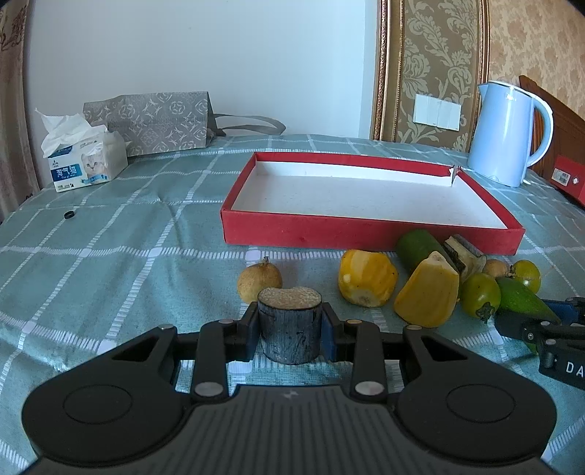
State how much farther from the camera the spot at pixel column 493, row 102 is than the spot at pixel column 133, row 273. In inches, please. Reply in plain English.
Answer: Relative to the camera, the spot at pixel column 493, row 102 is deeper than the spot at pixel column 133, row 273 by 8.6 in.
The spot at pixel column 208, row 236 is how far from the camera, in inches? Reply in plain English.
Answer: The spot at pixel column 208, row 236 appears at a camera distance of 9.8 in.
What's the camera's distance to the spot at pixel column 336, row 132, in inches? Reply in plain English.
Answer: The spot at pixel column 336, row 132 appears at a camera distance of 31.1 in.
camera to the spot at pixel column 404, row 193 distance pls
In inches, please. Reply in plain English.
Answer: The distance from the camera to the spot at pixel column 404, row 193 is 13.6 in.
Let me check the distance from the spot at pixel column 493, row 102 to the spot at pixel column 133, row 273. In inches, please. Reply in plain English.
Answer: The distance from the spot at pixel column 493, row 102 to the spot at pixel column 133, row 273 is 27.8 in.
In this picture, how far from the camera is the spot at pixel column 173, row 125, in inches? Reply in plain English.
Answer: The spot at pixel column 173, row 125 has a depth from the camera of 18.4 in.
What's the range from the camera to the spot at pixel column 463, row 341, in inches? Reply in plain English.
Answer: From where the picture was taken, the spot at pixel column 463, row 341 is about 5.9 in away.
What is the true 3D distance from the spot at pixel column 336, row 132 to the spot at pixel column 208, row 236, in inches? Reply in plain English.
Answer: Measured in 3D, the distance from the spot at pixel column 336, row 132 to the spot at pixel column 208, row 236 is 26.5 in.
